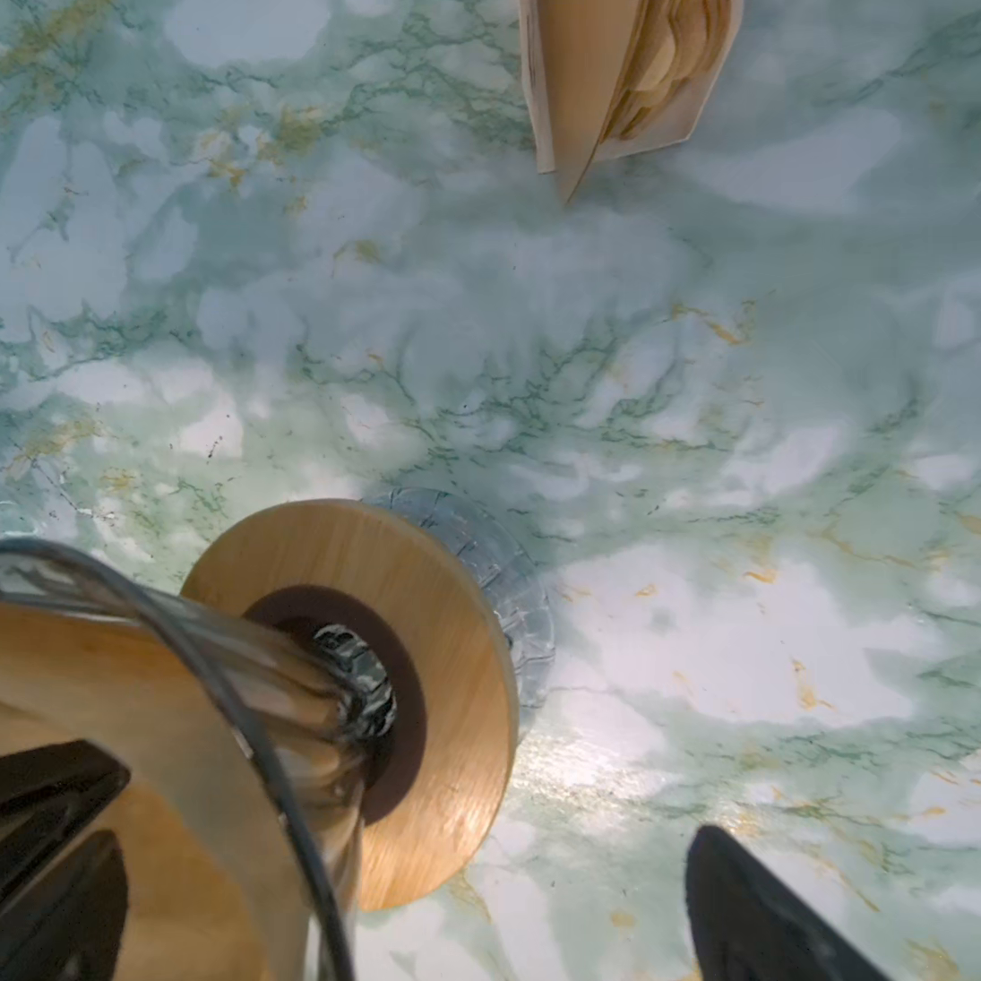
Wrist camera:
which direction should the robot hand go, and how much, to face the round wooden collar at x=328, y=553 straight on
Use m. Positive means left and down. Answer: (0.017, -0.013)
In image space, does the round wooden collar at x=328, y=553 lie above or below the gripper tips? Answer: above
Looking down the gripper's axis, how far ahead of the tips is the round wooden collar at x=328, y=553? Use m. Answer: 0.069
